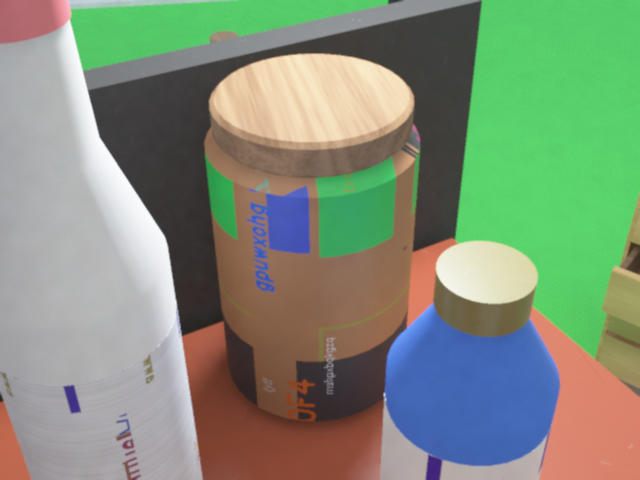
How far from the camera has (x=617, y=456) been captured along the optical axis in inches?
14.01

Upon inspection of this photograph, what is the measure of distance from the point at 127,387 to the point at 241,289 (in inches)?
3.80

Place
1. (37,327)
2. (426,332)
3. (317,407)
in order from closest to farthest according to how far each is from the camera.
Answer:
(37,327)
(426,332)
(317,407)

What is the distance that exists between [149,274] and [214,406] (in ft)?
0.525

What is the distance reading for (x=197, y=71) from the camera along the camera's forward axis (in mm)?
357

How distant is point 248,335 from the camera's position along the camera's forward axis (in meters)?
0.349

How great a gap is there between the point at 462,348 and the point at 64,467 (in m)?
0.132

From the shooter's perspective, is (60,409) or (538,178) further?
(538,178)

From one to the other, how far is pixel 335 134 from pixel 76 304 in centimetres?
11.4

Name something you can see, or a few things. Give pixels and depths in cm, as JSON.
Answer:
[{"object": "bottle", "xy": [471, 375], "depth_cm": 24.3}]

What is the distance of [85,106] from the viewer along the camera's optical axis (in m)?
0.214

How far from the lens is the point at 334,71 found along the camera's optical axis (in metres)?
0.333

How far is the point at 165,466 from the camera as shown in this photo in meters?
0.276

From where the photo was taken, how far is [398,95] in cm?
31.5

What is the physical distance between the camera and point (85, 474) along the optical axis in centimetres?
26.1

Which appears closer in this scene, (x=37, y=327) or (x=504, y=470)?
(x=37, y=327)

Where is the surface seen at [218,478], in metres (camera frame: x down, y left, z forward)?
(0.103, 0.044, 0.348)

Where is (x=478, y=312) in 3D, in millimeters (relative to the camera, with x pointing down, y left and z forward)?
(21, -46, 233)
